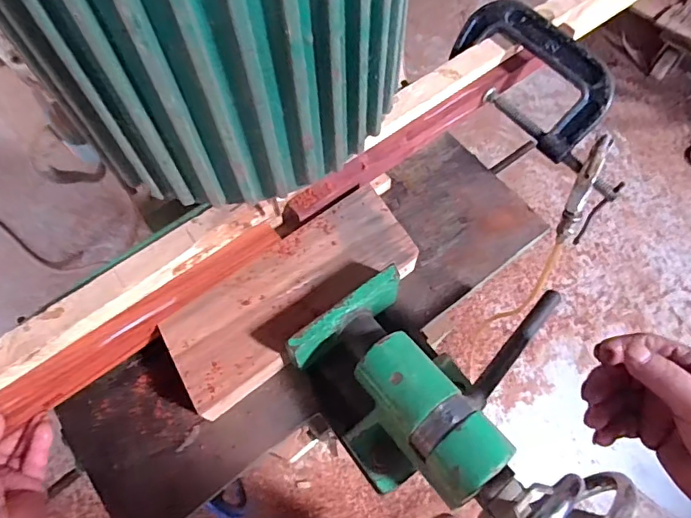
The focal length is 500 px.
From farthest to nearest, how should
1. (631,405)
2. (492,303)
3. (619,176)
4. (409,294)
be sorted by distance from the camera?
(619,176), (492,303), (409,294), (631,405)

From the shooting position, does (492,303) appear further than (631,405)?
Yes

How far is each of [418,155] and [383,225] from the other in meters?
0.140

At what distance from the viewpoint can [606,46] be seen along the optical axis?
1743 mm

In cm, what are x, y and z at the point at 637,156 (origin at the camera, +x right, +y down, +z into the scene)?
(93.7, -33.1, 162.2)

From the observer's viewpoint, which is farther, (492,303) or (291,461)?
(492,303)

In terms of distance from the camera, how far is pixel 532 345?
1360mm

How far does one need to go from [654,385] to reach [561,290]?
1.210 metres

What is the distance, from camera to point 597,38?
175.3 cm

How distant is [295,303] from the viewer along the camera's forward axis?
0.488m

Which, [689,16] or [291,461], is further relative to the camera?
[689,16]

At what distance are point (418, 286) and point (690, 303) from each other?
4.134 feet

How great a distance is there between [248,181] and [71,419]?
359 millimetres

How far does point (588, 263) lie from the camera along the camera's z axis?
1459mm

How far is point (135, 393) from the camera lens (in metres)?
0.493

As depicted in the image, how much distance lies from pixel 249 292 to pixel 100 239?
4.111ft

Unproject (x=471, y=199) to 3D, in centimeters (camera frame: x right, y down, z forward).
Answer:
(14.9, -7.1, 59.5)

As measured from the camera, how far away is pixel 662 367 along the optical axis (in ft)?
1.075

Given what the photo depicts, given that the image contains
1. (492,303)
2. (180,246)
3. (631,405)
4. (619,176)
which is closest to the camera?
(631,405)

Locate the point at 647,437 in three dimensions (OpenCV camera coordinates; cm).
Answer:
(22.4, 13.2, 37.8)

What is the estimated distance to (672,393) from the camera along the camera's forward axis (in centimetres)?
31.8

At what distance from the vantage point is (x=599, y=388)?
36.3cm

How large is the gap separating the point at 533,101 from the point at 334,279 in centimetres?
144.3
